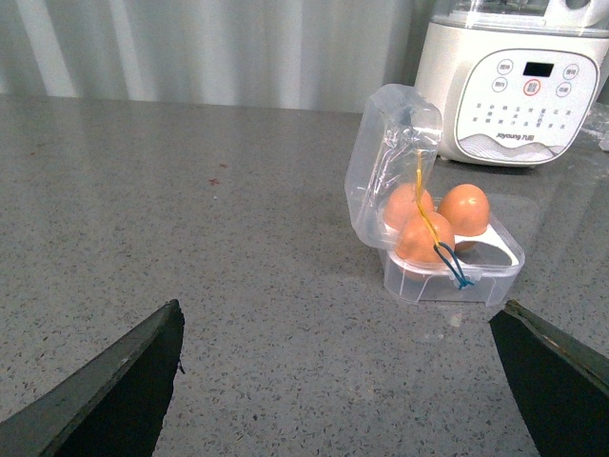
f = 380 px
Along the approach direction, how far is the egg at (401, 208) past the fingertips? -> 146mm
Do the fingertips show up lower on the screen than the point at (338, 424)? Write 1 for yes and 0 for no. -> 0
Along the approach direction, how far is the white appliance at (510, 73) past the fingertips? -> 385mm
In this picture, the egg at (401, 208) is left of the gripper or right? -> right
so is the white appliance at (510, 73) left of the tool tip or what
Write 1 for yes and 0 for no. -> 0
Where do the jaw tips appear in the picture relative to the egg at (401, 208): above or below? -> below
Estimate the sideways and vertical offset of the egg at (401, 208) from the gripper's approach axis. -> 55mm right, then 41mm down
